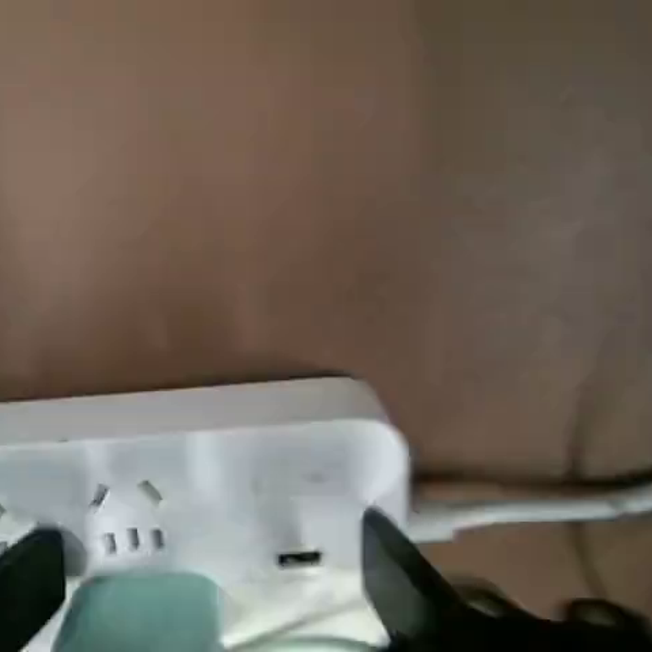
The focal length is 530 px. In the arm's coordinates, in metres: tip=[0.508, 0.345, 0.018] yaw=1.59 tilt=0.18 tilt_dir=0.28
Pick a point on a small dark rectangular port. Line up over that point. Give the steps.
Small dark rectangular port: at (304, 557)
Where the gripper would land: (218, 512)
Gap right in the picture ≈ 0.023 m
Gap up in the picture ≈ -0.003 m
Picture right, in the arm's axes = (cos(yaw), sin(yaw)) = (cos(1.59), sin(1.59)) = (-0.019, 1.000)
Picture up, in the arm's axes = (-sin(yaw), cos(yaw)) = (-1.000, -0.019)
Move = gap right × picture right + gap up × picture up = 0.023 × (-0.019, 1.000) + (-0.003) × (-1.000, -0.019) = (0.003, 0.023) m
Goal = tip + move = (0.508, 0.345) + (0.003, 0.023) = (0.511, 0.368) m
Distance to move = √(0.003² + 0.023²) = 0.023 m
Already lined up (within 0.02 m)? 0.023 ≥ 0.02, so no
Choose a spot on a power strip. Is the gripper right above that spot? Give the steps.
Power strip: at (238, 482)
Where the gripper would land: (218, 512)
Gap right in the picture ≈ 0.005 m
Gap up in the picture ≈ 0.021 m
Picture right, in the arm's axes = (cos(yaw), sin(yaw)) = (cos(1.59), sin(1.59)) = (-0.019, 1.000)
Picture up, in the arm's axes = (-sin(yaw), cos(yaw)) = (-1.000, -0.019)
Move = gap right × picture right + gap up × picture up = 0.005 × (-0.019, 1.000) + 0.021 × (-1.000, -0.019) = (-0.021, 0.005) m
Goal = tip + move = (0.508, 0.345) + (-0.021, 0.005) = (0.487, 0.350) m
Distance to move = √((-0.021)² + 0.005²) = 0.022 m
Lined up (within 0.02 m)? 0.022 ≥ 0.02, so no
